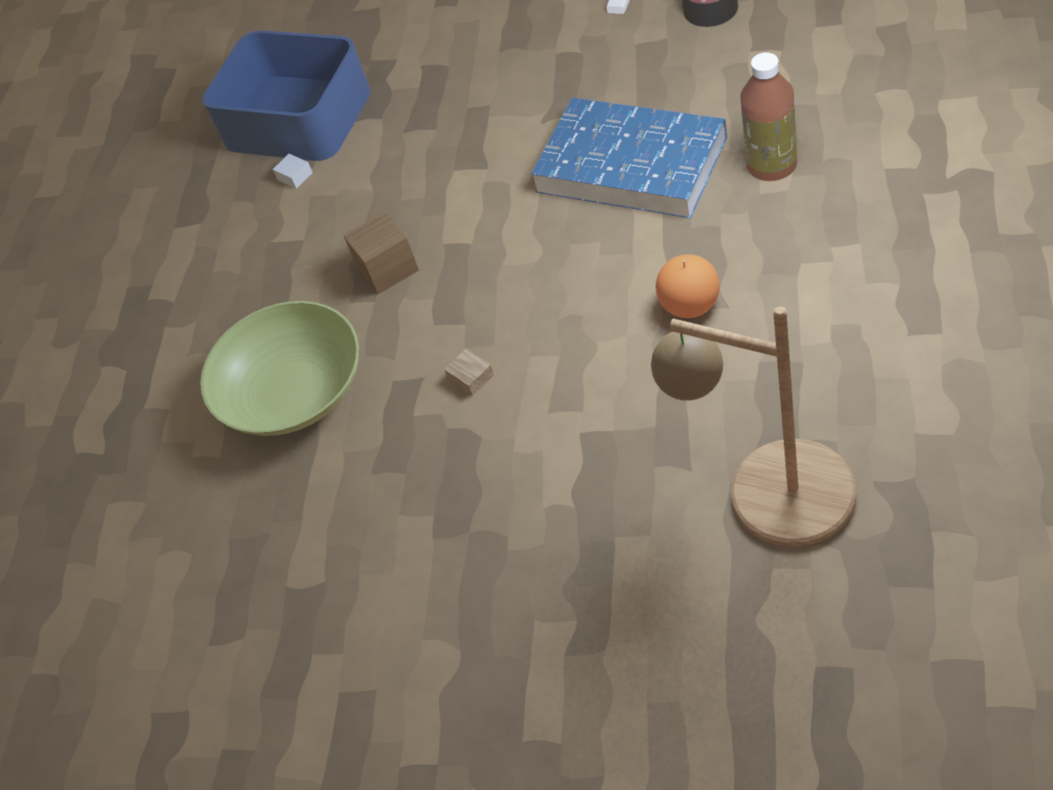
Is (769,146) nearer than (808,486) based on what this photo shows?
No

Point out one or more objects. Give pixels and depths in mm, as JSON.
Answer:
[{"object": "bowl", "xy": [280, 368], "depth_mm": 1670}, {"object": "bottle", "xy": [769, 121], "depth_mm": 1624}]

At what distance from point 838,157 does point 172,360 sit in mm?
862

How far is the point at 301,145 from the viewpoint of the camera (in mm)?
1870

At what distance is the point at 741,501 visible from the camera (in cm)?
142.4

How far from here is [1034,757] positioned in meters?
1.227

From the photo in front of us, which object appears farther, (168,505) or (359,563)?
(168,505)

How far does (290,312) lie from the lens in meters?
1.673

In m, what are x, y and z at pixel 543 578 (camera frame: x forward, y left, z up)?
(1.432, -0.018, -0.190)

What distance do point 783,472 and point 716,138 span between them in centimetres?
49.7

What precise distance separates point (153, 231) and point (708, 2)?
2.661ft

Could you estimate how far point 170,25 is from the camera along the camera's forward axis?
7.029 feet

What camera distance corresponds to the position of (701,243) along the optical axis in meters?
1.664

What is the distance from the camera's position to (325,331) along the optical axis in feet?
5.462

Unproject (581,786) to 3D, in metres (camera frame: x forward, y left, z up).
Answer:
(1.291, -0.051, -0.366)

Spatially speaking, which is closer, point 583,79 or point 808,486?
point 808,486

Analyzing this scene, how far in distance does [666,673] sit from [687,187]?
0.623 m

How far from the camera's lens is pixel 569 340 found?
63.54 inches
